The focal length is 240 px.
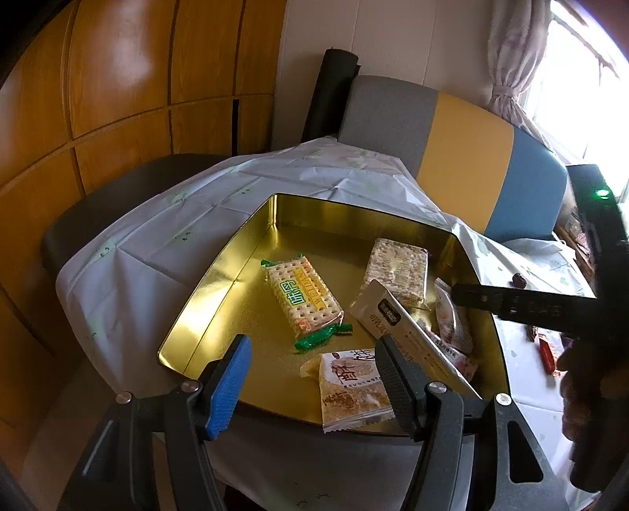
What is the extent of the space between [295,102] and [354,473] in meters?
1.534

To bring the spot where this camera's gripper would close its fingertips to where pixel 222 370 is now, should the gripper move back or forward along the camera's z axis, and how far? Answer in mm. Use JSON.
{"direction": "back", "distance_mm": 47}

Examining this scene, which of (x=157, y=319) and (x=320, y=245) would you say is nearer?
(x=157, y=319)

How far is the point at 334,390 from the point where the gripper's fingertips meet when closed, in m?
0.041

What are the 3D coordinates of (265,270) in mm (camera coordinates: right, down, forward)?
(-51, -4, 259)

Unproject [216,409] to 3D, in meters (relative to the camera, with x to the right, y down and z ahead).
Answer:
(-0.032, 0.045, 0.066)

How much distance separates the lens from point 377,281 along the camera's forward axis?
24.1cm

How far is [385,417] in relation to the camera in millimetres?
119

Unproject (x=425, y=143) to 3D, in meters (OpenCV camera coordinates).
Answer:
(0.461, -0.534, 0.807)

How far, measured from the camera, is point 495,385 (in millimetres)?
152

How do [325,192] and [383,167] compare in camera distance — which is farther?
[383,167]

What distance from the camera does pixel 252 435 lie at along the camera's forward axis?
0.492 ft

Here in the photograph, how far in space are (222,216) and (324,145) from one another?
594 mm

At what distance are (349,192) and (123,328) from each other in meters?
0.441

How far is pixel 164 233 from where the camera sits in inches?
12.61

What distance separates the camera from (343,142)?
934 mm

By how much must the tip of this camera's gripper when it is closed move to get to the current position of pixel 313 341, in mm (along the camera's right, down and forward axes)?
(1, 26, 83)

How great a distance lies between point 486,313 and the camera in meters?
0.200

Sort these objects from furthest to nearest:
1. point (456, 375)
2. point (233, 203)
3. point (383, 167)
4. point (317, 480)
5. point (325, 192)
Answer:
point (383, 167)
point (325, 192)
point (233, 203)
point (456, 375)
point (317, 480)

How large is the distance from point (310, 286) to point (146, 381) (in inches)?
7.35

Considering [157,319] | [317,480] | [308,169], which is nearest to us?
[317,480]

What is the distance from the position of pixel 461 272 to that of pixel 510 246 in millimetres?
847

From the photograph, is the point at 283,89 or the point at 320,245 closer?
the point at 320,245

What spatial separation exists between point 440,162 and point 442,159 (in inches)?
0.76

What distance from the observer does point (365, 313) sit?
239mm

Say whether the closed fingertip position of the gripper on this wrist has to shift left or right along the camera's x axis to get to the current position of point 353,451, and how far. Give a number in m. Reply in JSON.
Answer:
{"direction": "right", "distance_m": 0.032}

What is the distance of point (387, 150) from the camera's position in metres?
0.879
